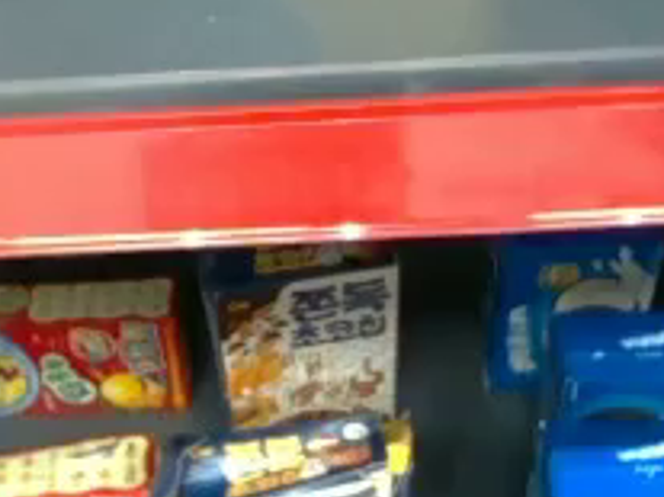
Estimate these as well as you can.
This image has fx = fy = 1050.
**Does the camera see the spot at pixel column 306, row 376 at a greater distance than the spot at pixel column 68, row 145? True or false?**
true

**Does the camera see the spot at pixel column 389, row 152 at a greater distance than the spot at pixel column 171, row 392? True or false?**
false

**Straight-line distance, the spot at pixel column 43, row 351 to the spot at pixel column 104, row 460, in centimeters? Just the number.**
9.5

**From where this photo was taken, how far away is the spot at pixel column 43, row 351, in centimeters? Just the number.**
64.2

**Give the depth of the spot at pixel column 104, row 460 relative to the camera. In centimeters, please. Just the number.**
58.3

